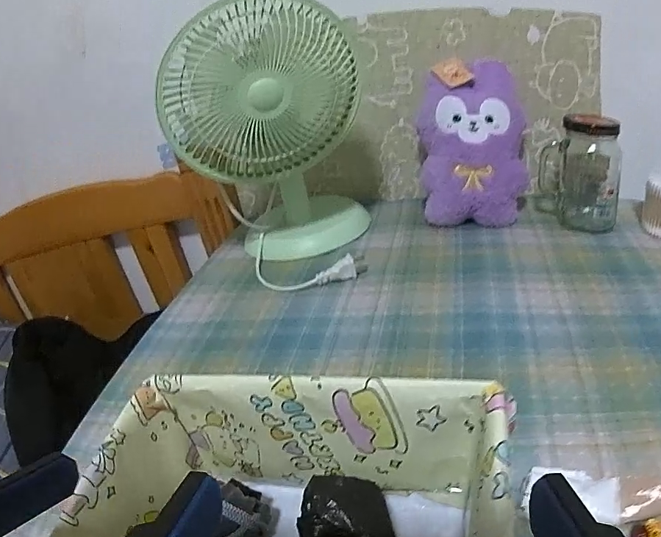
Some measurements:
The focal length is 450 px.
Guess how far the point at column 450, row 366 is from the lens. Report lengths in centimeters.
34.2 cm.
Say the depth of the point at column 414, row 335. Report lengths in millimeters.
387 mm.
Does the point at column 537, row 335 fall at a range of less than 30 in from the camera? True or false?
True.
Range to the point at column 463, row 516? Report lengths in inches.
8.4 in.
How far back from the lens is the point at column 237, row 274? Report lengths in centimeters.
55.7 cm.
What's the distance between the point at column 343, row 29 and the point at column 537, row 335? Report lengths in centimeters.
35.9 cm.
